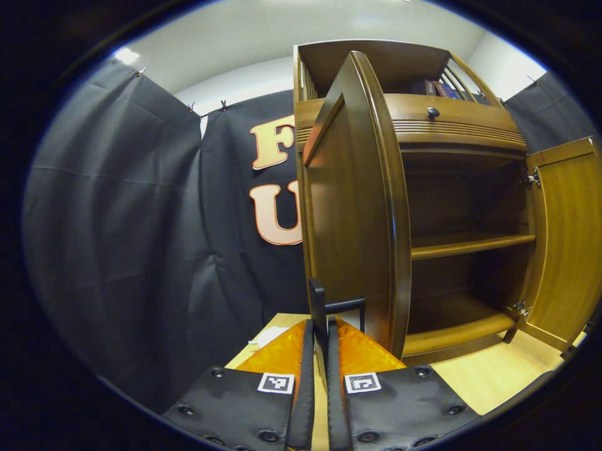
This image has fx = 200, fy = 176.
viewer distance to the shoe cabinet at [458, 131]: 27.0cm
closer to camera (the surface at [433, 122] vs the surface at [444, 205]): the surface at [433, 122]
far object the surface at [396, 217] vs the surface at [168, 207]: the surface at [168, 207]
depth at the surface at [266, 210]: 90.3cm
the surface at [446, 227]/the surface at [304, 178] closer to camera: the surface at [304, 178]
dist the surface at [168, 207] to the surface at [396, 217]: 91.2cm
